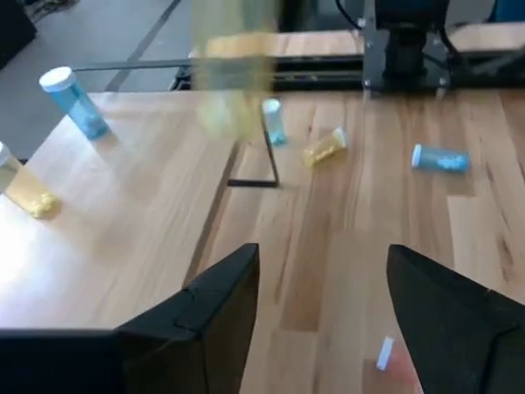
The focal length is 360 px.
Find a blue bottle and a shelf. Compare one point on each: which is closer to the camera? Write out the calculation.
Blue bottle: pixel (71, 100), depth ~ 30.3 cm
Shelf: pixel (121, 220), depth ~ 26.2 cm
Comparison: 26.2 < 30.3
Closer to the camera: shelf
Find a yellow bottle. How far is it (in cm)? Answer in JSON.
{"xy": [6, 176], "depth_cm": 24.6}
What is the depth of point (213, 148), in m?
0.299
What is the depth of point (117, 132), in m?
0.330
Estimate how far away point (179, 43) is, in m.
2.428
